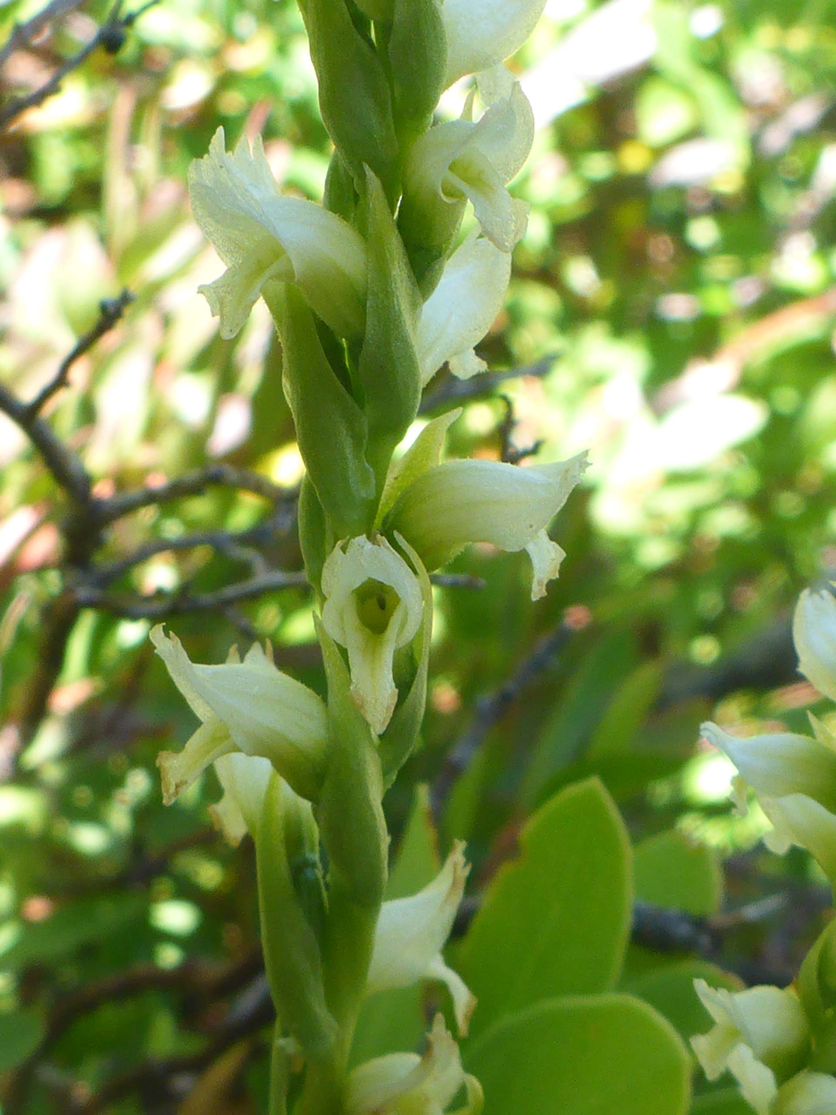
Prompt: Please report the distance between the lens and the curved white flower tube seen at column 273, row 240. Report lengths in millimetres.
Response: 80 millimeters

